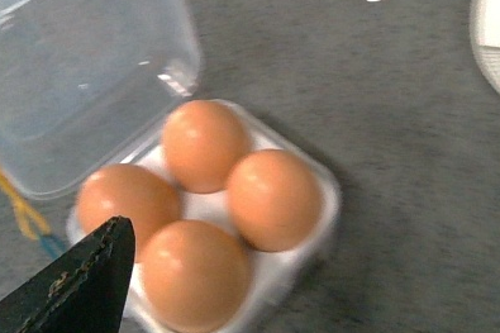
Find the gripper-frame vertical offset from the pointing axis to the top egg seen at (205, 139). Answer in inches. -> Shift 2.1 inches down.
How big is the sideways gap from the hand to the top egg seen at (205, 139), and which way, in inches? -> Probably 1.8 inches left.
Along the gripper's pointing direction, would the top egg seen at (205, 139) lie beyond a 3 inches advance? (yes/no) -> yes
